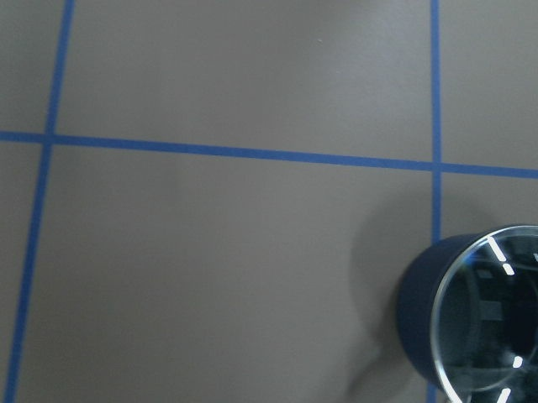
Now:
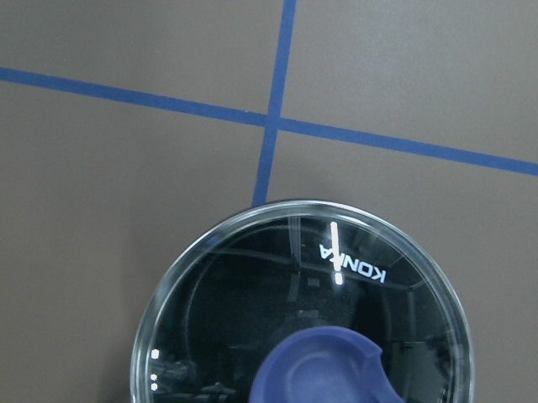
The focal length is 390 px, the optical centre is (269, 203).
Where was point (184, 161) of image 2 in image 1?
[381, 202]
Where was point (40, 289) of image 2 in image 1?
[297, 305]
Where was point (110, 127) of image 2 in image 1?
[326, 183]
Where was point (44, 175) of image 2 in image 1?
[286, 223]
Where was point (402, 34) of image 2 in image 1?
[515, 94]
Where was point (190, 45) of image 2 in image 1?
[372, 118]
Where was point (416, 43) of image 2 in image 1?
[525, 99]
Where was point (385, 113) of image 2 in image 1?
[512, 152]
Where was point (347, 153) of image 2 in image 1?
[491, 183]
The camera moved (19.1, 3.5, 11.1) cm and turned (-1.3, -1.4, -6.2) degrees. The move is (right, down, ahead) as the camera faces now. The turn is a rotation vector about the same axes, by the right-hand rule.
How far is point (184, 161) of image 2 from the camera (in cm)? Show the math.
Match in image 1: (381, 202)
Lens distortion: small
Without the rotation = (381, 202) rotated by (1.3, 1.4, 6.2) degrees = (391, 206)
Disparity in x = 391 - 184 = 207 px
Pixels from centre = 391 - 269 = 122 px
Depth = (focal length · move right - pixels from centre · move ahead) / disparity = (390 · 19.1 - 122 · 11.1) / 207 = (7449 - 1354.2) / 207 = 6094.8 / 207 = 29.4 cm
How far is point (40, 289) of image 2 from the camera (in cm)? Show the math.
Match in image 1: (297, 305)
Lens distortion: small
Without the rotation = (297, 305) rotated by (1.3, 1.4, 6.2) degrees = (296, 299)
Disparity in x = 296 - 40 = 256 px
Pixels from centre = 296 - 269 = 27 px
Depth = (focal length · move right - pixels from centre · move ahead) / disparity = (390 · 19.1 - 27 · 11.1) / 256 = (7449 - 299.7) / 256 = 7149.3 / 256 = 27.9 cm
